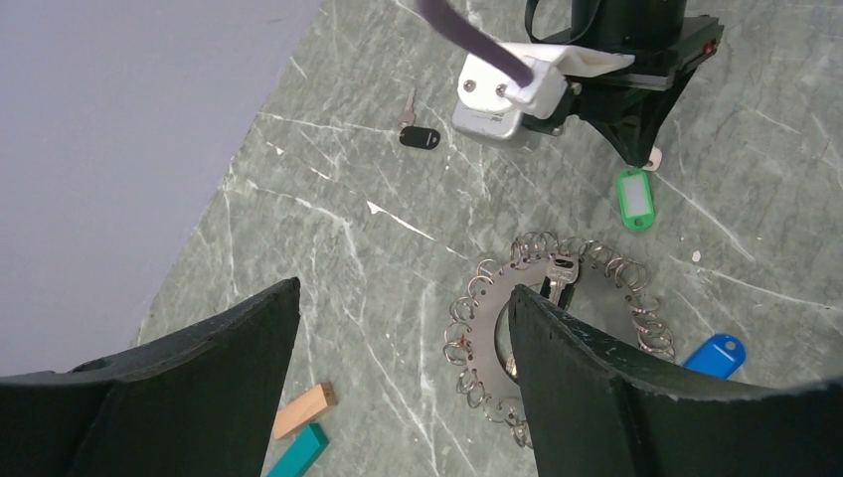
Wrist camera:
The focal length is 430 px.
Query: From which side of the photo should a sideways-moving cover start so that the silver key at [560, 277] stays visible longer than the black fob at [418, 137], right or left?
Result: left
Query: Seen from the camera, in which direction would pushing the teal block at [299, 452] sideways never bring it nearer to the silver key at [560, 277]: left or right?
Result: left
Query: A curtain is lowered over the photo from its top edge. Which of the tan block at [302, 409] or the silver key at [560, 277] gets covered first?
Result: the silver key
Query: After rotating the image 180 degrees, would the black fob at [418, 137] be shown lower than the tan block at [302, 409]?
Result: yes
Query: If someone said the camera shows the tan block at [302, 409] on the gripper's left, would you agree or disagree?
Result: agree
